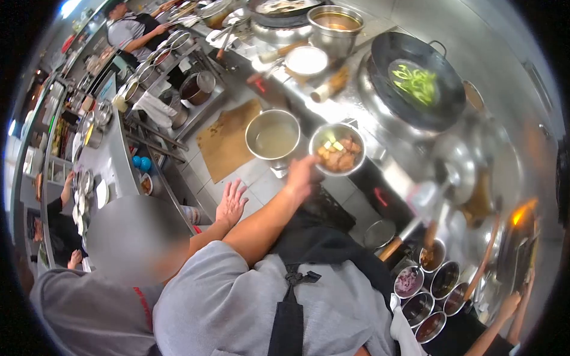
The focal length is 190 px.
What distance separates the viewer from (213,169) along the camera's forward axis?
62.59 inches

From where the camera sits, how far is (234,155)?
1504 millimetres

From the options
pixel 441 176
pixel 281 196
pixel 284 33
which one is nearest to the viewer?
pixel 281 196

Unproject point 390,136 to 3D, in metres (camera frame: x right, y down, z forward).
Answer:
(0.431, -0.175, 0.660)

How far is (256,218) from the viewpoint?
0.392 metres

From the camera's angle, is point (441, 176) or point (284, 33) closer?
point (441, 176)

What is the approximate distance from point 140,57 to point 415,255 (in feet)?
7.296

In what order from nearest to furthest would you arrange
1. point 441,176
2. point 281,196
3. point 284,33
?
point 281,196
point 441,176
point 284,33

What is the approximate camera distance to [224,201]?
0.618 m

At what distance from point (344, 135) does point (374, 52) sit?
0.355 meters

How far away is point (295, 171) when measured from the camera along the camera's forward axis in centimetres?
45.4

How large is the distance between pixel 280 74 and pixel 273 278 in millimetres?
776

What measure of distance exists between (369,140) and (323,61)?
36.1cm

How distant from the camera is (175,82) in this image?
60.09 inches

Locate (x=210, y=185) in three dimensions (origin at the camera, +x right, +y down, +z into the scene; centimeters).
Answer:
(-67.4, 6.6, 158.4)

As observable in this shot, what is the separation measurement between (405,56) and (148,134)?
1.889 m

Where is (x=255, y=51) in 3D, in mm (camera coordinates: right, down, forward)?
(-147, -622, 750)

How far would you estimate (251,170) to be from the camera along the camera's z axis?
4.845ft

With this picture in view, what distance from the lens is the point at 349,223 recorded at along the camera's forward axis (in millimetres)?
1341

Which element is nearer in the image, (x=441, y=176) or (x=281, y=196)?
(x=281, y=196)

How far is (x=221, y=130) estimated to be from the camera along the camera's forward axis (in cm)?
161.0

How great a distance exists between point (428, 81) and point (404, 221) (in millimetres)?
657
